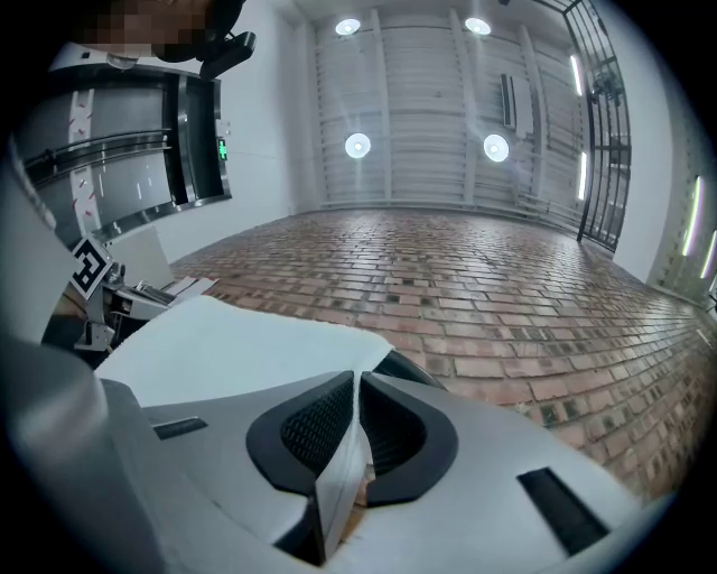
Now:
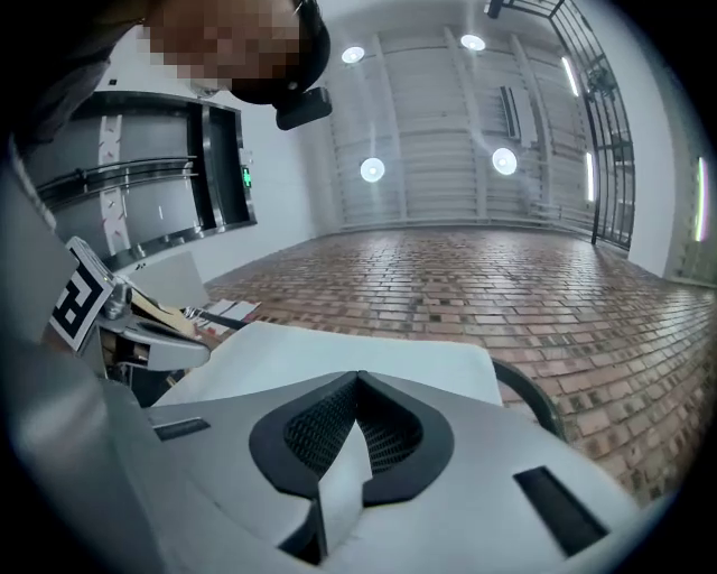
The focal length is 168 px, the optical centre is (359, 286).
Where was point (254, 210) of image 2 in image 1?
[229, 184]
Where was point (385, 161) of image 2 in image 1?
[372, 138]
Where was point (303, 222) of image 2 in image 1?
[281, 198]
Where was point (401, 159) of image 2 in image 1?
[389, 138]
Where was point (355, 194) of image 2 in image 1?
[339, 171]
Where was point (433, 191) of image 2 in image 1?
[420, 172]
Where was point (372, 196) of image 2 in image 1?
[356, 174]
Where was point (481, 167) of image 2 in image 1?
[471, 152]
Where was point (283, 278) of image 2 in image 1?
[249, 254]
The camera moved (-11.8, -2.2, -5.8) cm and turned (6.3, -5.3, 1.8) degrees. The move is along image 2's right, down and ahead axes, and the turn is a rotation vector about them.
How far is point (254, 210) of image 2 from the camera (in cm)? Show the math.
Same point in image 1: (229, 184)
Lens distortion: too large to triangulate
Depth ≈ 228.8 cm
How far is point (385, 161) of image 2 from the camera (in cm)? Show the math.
Same point in image 1: (372, 138)
Lens distortion: too large to triangulate
Depth ≈ 359.5 cm
